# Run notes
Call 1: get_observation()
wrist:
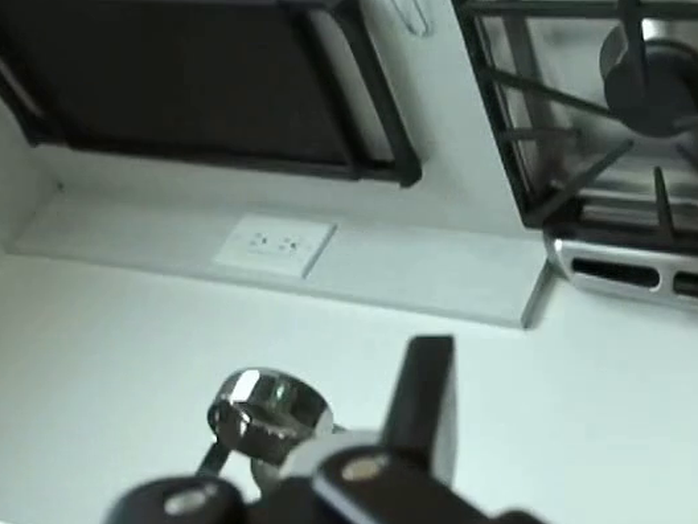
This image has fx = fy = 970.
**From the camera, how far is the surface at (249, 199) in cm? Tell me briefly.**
I'd say 109.9 centimeters.

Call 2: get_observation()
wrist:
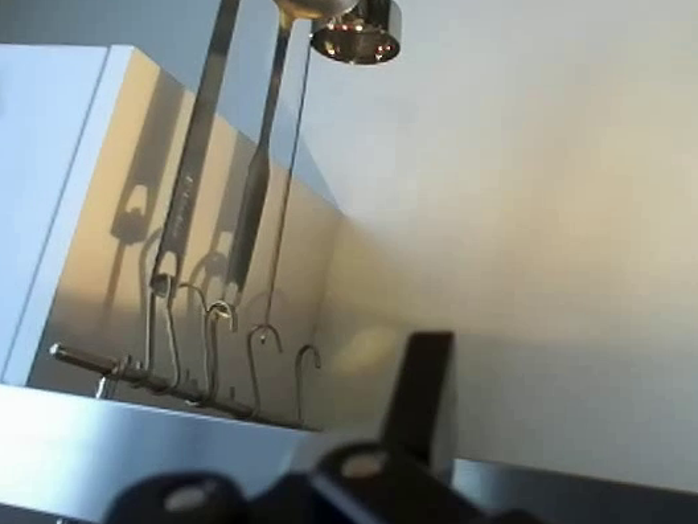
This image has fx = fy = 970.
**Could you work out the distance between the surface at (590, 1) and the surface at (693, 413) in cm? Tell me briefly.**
Close to 43.1 centimeters.

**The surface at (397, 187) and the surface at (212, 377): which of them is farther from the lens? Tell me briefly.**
the surface at (397, 187)

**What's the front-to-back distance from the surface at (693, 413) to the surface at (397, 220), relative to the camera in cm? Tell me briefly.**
The surface at (397, 220) is farther by 19.3 centimeters.

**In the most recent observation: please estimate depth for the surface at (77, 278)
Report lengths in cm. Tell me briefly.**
The surface at (77, 278) sits about 67.9 centimeters away.

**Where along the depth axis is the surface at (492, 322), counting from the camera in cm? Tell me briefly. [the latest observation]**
Around 89.2 centimeters.

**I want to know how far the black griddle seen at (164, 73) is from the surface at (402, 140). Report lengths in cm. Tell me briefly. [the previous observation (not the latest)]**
Estimated: 24.6 centimeters.

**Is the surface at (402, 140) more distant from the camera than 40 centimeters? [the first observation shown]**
yes

